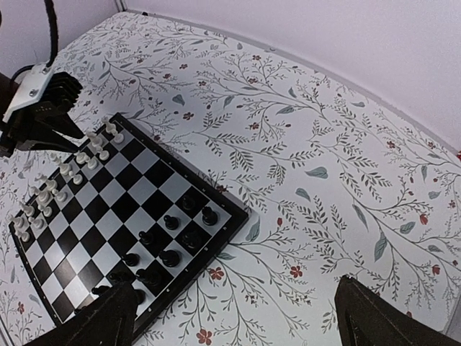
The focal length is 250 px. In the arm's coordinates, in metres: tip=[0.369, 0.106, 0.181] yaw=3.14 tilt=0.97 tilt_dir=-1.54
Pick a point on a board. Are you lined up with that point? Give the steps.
Board: pixel (122, 209)
Going straight down, the gripper lands at: (243, 299)
Error right in the picture ≈ -0.148 m
Error up in the picture ≈ 0.106 m
Picture right, in the arm's axes = (cos(yaw), sin(yaw)) = (cos(3.14), sin(3.14)) = (-1.000, 0.002)
Picture up, in the arm's axes = (-sin(yaw), cos(yaw)) = (-0.002, -1.000)
Move = error right × picture right + error up × picture up = -0.148 × (-1.000, 0.002) + 0.106 × (-0.002, -1.000) = (0.148, -0.106) m
Target = tip + move = (0.369, 0.106) + (0.148, -0.106) = (0.517, 0.000) m
Length of the move = √(0.148² + (-0.106)²) = 0.182 m
Lined up (within 0.02 m)? 0.182 ≥ 0.02, so no
